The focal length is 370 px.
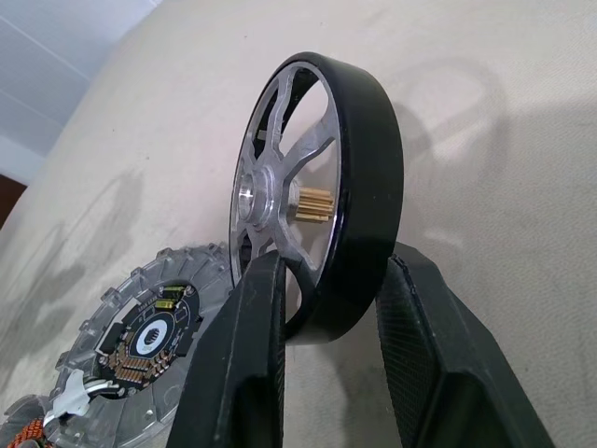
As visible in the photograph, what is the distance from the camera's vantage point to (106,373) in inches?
5.40

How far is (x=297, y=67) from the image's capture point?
10.3 centimetres

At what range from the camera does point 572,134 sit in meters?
0.092

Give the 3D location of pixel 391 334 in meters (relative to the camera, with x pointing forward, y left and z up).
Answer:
(0.076, -0.020, -0.022)

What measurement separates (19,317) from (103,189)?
0.414 feet

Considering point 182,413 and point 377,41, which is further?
point 377,41

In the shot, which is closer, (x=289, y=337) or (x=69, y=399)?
(x=289, y=337)

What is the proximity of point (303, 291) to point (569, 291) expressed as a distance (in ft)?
0.190

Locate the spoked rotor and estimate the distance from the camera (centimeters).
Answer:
(317, 196), 11.0 centimeters

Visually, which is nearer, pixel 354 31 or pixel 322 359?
pixel 322 359

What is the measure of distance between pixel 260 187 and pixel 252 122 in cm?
3.3

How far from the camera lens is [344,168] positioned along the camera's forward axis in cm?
7.3

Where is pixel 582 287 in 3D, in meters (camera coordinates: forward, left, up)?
(0.078, -0.062, -0.013)

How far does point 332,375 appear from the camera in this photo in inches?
4.05

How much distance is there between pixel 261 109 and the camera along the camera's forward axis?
0.412 ft

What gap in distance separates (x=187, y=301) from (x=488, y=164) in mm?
111

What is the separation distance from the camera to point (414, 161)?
0.118 m

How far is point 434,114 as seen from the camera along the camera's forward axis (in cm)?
12.0
